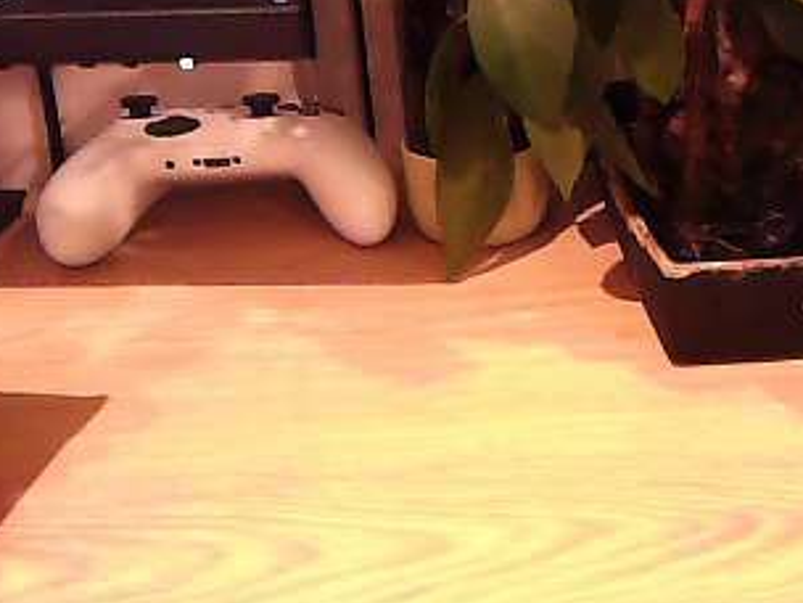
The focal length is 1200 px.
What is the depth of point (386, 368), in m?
0.46
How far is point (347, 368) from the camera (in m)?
0.46
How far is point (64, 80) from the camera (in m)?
0.58
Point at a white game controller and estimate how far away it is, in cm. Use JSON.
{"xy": [146, 154], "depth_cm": 55.4}
